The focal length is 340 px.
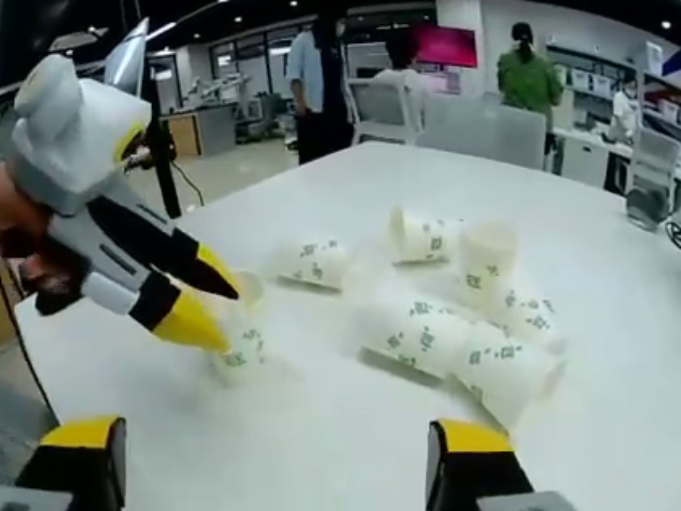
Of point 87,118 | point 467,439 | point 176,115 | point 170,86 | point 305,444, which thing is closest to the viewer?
point 467,439

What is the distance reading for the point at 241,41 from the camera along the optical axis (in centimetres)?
475.7

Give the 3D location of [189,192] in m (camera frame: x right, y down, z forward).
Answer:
(-1.462, -0.629, 3.051)

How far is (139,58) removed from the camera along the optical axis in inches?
16.48

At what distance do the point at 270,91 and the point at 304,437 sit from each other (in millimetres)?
5553

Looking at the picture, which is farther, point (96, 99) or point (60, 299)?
point (60, 299)

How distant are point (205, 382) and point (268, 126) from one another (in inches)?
200.79

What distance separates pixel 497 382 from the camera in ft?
0.735

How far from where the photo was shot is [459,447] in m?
0.083

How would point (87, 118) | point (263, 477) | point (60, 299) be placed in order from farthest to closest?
point (60, 299) → point (263, 477) → point (87, 118)

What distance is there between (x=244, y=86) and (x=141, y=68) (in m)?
4.999

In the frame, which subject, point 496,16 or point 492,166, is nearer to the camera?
point 492,166

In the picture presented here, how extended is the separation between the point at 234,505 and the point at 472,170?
3.059 feet

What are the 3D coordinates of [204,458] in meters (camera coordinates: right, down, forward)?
(-0.095, 0.154, 0.206)

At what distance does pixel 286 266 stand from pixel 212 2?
5.144m

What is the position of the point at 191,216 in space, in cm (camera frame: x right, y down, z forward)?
(-29.5, -7.9, 62.5)

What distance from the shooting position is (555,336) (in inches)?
9.88

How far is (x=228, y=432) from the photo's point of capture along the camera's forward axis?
23.0 centimetres

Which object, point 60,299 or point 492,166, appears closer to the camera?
point 60,299

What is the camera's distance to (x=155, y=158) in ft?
2.057

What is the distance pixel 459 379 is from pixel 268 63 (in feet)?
18.632

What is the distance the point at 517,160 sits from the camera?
0.971 metres

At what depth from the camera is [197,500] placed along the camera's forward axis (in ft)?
0.574
